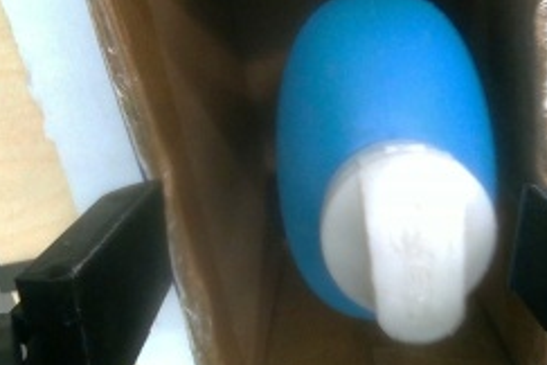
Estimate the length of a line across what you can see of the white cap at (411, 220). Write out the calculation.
Real size ≈ 3.3 cm
Endpoints: (368, 308), (444, 154)
Size in pixels = √((444 - 368)² + (308 - 154)²) = 172 px
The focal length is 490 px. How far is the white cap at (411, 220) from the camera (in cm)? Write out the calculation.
Distance from the camera = focal length · real size / size in pixels = 490 · 3.3 / 172 = 9.4 cm
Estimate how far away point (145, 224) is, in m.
0.09
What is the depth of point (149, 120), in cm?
12.1
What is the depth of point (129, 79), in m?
0.12
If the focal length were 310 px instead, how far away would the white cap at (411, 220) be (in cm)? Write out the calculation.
Distance from the camera = focal length · real size / size in pixels = 310 · 3.3 / 172 = 5.9 cm
